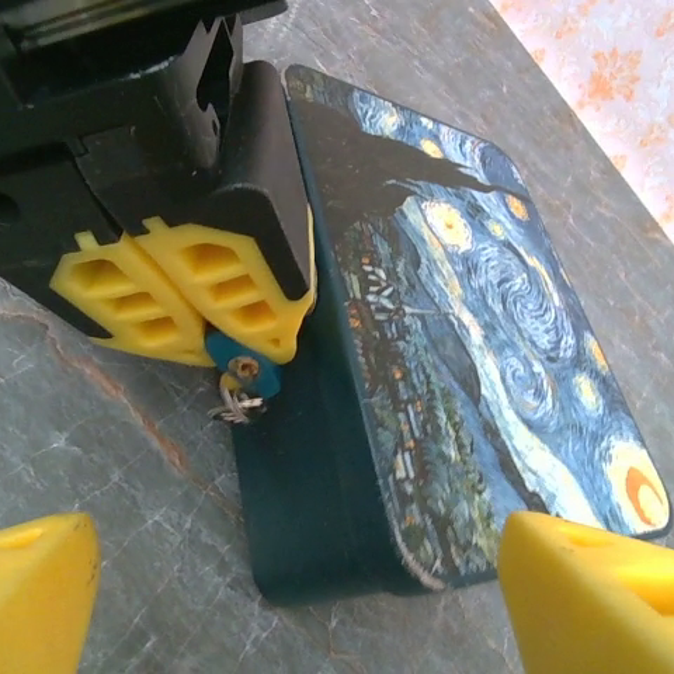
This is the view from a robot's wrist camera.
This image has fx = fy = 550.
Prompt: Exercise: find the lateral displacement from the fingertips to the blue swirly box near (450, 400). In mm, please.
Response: right 43

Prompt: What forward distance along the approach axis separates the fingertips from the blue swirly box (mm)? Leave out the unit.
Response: 63

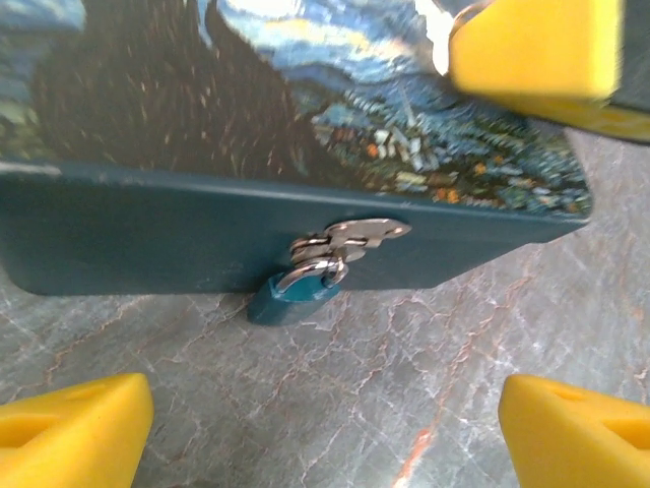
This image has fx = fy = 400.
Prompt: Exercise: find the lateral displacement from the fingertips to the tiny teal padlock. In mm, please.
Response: left 10

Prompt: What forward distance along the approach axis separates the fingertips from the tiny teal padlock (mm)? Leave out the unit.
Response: 36

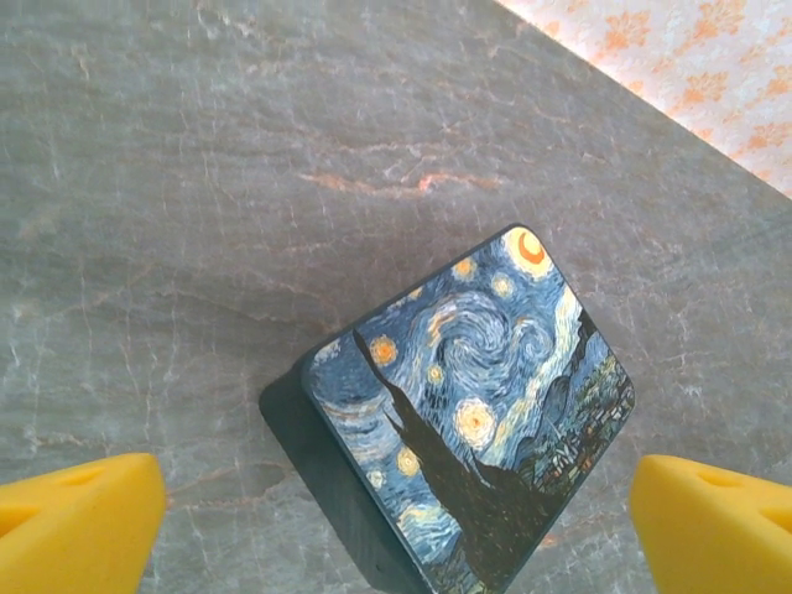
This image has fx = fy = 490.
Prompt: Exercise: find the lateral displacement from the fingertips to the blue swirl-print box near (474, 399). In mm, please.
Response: right 36

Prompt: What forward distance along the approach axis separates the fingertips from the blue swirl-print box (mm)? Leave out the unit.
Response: 115

